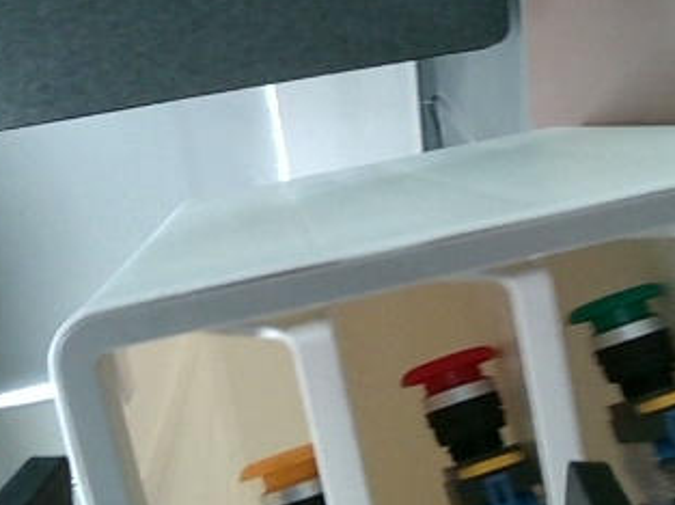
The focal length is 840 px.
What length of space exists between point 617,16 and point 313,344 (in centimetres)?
35.8

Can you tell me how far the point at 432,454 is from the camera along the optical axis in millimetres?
319

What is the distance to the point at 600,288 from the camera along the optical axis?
0.315m

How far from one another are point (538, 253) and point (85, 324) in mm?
126

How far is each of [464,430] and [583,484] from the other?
166 mm

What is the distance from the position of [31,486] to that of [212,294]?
9.1cm

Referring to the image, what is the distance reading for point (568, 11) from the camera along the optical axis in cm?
56.9

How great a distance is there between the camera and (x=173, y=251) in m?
0.318

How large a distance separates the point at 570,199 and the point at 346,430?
3.69 inches

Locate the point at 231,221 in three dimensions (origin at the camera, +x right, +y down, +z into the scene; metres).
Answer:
(-0.048, -0.015, 0.384)

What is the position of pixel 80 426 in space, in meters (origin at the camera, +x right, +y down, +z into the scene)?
(-0.069, 0.046, 0.231)

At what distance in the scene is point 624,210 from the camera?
0.780 feet

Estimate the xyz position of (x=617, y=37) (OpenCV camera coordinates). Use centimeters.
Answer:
(17.3, -13.2, 50.0)

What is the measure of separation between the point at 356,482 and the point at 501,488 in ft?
0.250

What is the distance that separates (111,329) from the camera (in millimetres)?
227

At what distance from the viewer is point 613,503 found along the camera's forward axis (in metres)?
0.134

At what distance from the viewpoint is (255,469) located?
0.997 ft

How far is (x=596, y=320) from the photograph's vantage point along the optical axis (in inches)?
12.24
